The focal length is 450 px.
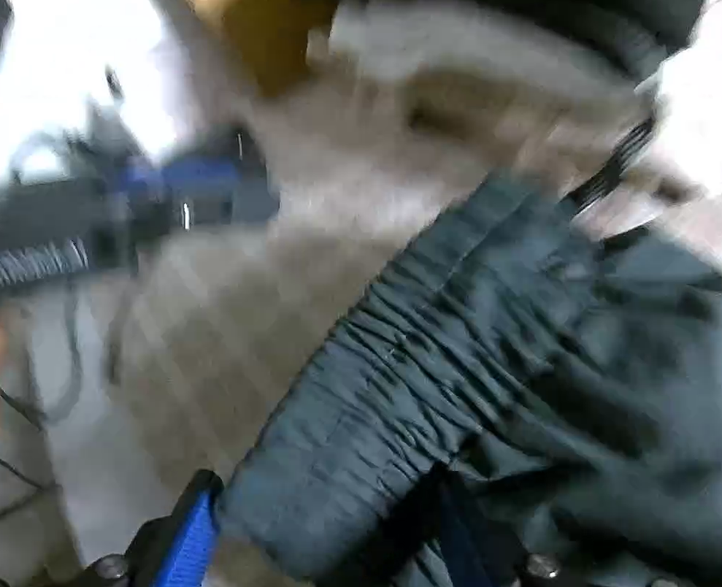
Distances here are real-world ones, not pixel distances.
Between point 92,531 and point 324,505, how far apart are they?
16.4 centimetres

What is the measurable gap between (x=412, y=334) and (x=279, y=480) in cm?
5.1

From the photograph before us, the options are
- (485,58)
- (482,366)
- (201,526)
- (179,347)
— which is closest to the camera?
(201,526)

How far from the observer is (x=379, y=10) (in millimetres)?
178

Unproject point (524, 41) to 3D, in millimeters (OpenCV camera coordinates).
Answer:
(65, -101, 149)

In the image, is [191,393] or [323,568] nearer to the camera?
[323,568]

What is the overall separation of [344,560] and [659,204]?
0.199 meters

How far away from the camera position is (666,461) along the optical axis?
3.74 inches

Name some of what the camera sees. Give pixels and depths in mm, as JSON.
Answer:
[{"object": "gathered elastic waistband", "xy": [420, 343], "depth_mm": 114}, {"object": "garment", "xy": [580, 387], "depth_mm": 111}]

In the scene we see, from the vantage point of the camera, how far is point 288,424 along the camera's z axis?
0.358ft

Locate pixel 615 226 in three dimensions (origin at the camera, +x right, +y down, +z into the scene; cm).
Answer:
(11.4, -3.4, 17.7)

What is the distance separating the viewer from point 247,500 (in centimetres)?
10.1

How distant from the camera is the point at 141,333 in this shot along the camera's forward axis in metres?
0.233

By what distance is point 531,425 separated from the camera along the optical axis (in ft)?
0.358

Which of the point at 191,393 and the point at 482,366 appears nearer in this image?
the point at 482,366

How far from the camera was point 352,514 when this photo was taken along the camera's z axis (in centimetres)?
10.3

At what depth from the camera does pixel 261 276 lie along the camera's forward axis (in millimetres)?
223

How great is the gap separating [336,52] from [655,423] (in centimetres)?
22.2
